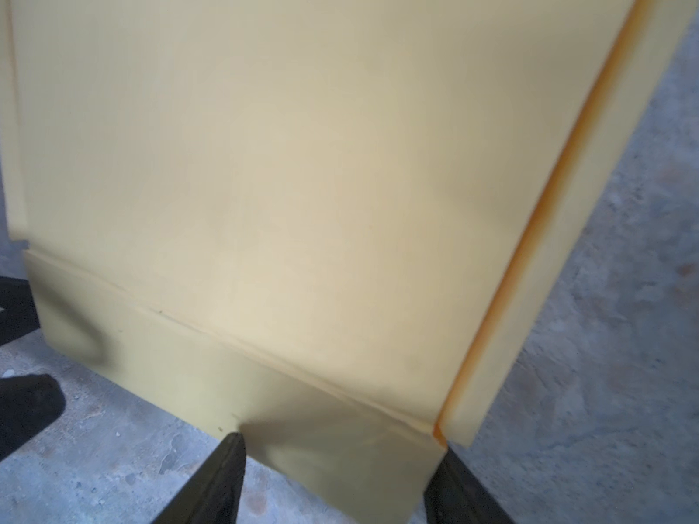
### what's the real distance the spot at (317, 64) to the spot at (495, 410)
[inches]
4.6in

### Between the spot at (420, 199) and the spot at (66, 165), which is at greater depth?
the spot at (66, 165)

### What distance separates the spot at (495, 410) from the camera? [inches]
4.3in

### Ranking the spot at (173, 455) and the spot at (317, 64) by distance from the camera, which comes out farther?
the spot at (173, 455)

### Given 2in, is the spot at (188, 43) nearer the camera than that?
no

